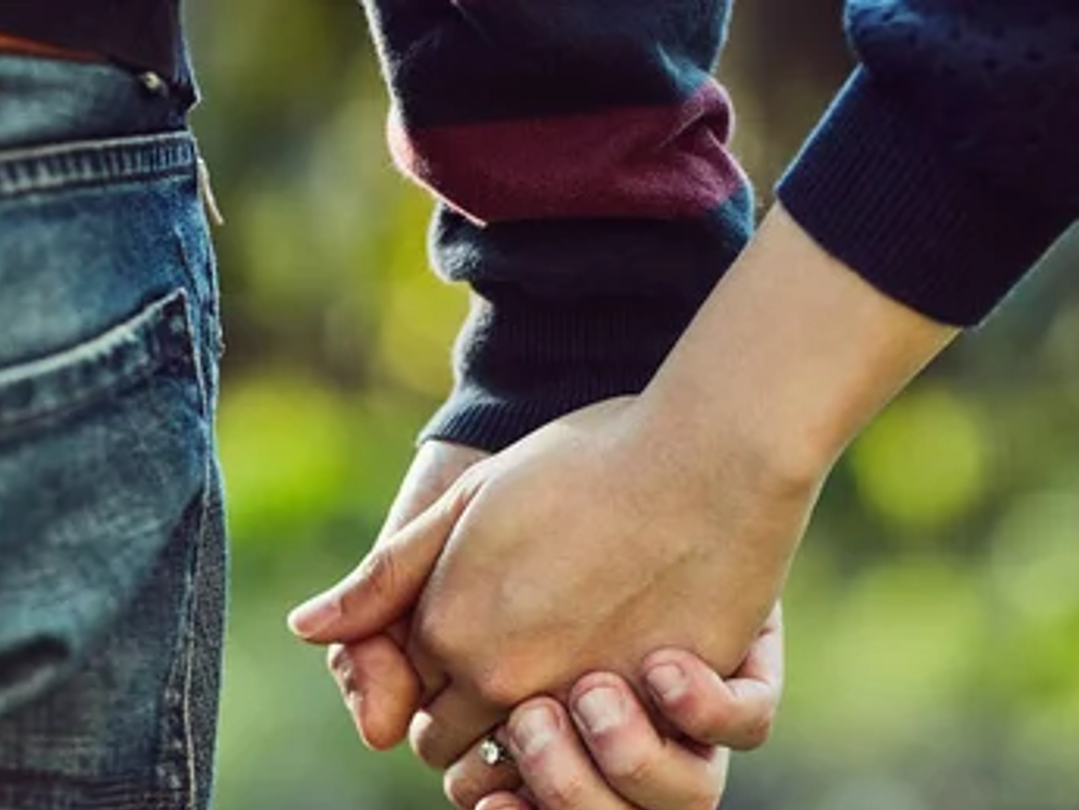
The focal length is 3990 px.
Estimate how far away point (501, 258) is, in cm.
136.0
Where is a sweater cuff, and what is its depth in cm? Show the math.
Pixel: (911, 211)
Edge pixels: (808, 142), (1018, 283)
Size in the image = √((1018 − 808)² + (283 − 142)²) = 253 px
Physical size ≈ 7.5 cm
Distance from the camera = focal length × physical size / size in the image = 3990 × 7.5 / 253 = 118.3 cm
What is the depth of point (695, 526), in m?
1.254
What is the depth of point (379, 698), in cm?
136.3
